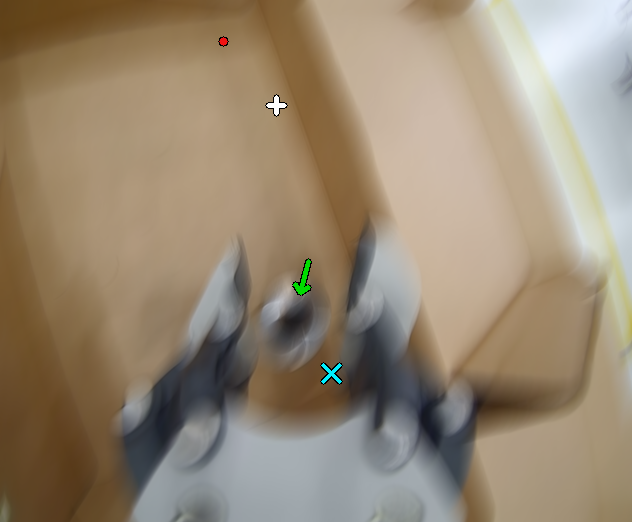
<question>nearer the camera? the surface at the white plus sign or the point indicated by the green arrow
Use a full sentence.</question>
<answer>Comparing the surface at the white plus sign with the point indicated by the green arrow, the nearer to the camera is the point indicated by the green arrow.</answer>
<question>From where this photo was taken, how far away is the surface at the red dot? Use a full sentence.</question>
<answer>In this image, the depth of the surface at the red dot is roughly 19.2 centimeters.</answer>
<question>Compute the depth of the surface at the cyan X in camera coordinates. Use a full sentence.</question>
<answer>The distance from the camera to the surface at the cyan X is 19.6 centimeters.</answer>
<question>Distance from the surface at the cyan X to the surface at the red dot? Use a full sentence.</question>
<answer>Measured point to point, the surface at the red dot and the surface at the cyan X are 26.8 centimeters apart.</answer>
